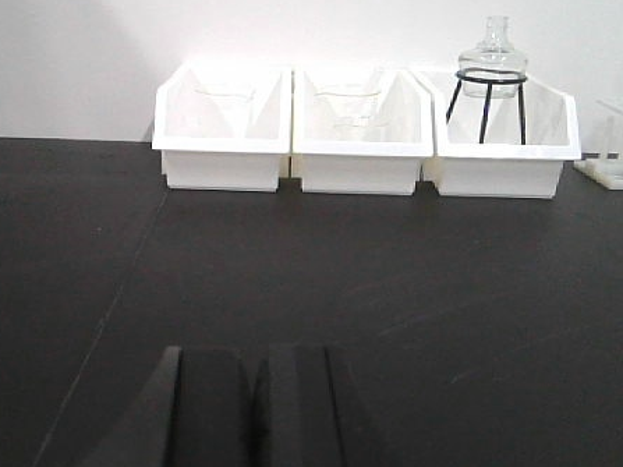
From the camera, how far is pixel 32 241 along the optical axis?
62.5cm

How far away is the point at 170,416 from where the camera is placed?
9.4 cm

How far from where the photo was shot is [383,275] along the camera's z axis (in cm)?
59.9

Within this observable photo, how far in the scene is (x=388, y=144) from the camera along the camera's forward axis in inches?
29.57

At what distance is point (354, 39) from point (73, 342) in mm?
600

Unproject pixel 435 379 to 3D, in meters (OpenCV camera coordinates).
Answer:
(0.081, 0.096, 0.462)

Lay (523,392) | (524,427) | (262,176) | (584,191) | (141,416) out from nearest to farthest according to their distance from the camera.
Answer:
(141,416)
(524,427)
(523,392)
(262,176)
(584,191)

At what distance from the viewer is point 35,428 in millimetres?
389

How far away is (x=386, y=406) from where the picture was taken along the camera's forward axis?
1.417ft

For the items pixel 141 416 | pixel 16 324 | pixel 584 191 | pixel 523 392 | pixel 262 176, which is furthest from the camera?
pixel 584 191

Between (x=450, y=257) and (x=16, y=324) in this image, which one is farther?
(x=450, y=257)

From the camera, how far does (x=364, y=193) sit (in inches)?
31.04

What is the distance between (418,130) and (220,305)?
0.35 m

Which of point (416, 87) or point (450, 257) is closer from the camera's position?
point (450, 257)

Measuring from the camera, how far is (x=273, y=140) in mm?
754

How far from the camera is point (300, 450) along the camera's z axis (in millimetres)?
87

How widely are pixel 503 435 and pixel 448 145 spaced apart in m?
0.41

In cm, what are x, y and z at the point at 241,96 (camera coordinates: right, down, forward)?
(-9.1, -17.9, 89.5)

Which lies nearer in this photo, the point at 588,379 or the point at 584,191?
the point at 588,379

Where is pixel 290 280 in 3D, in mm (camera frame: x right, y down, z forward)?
(-17, 40, 581)

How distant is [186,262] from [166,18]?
0.44 metres

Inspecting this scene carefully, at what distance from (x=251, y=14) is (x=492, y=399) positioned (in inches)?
24.80

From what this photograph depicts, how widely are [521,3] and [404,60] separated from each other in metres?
0.16
